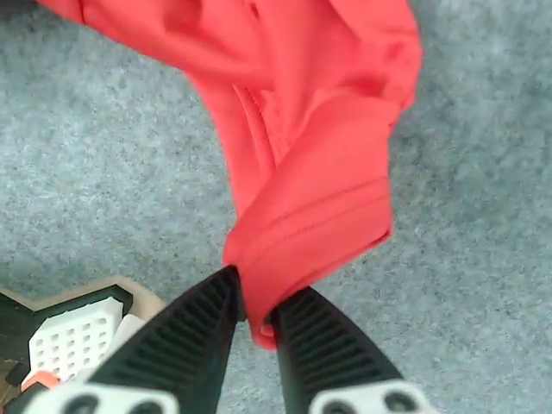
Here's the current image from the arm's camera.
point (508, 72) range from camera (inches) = 8.2
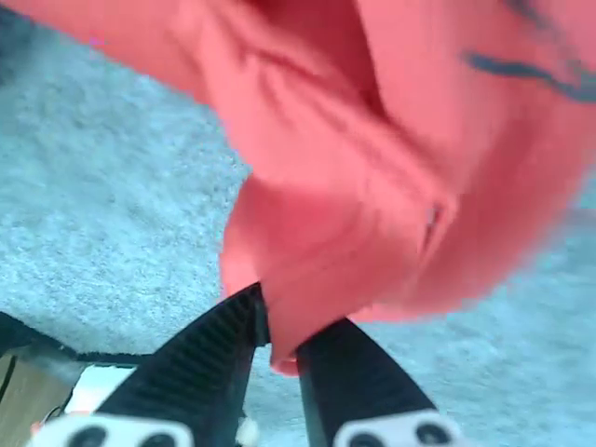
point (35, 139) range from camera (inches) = 5.6
